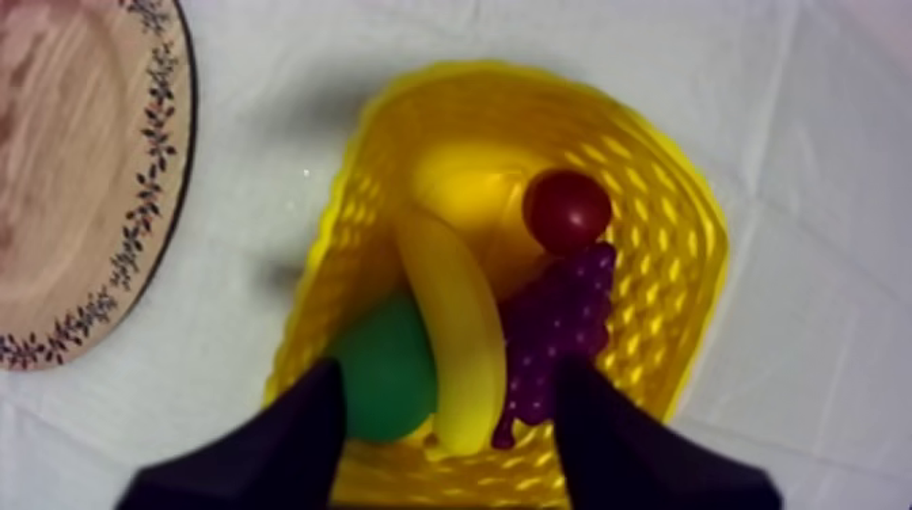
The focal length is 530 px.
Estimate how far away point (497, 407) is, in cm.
26.3
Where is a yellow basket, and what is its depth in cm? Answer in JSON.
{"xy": [677, 204], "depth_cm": 24.4}
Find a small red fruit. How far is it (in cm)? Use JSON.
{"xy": [569, 210], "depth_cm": 27.5}
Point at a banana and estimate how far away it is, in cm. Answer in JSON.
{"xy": [455, 305], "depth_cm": 25.6}
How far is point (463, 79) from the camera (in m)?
0.195
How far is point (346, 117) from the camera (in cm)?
28.5
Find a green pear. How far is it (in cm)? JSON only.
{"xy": [386, 368], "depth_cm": 24.7}
